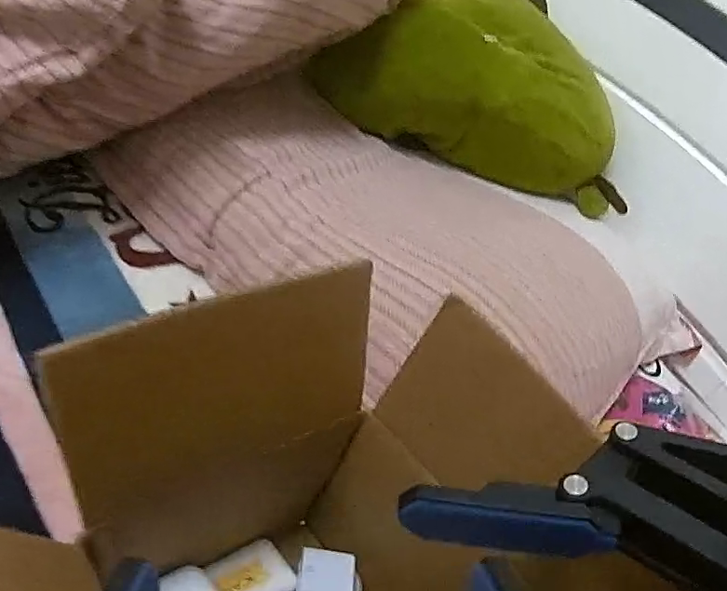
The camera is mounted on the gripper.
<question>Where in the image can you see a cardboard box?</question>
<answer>[215, 383]</answer>
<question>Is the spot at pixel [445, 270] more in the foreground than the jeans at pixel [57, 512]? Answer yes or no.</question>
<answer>I can't see the jeans here.</answer>
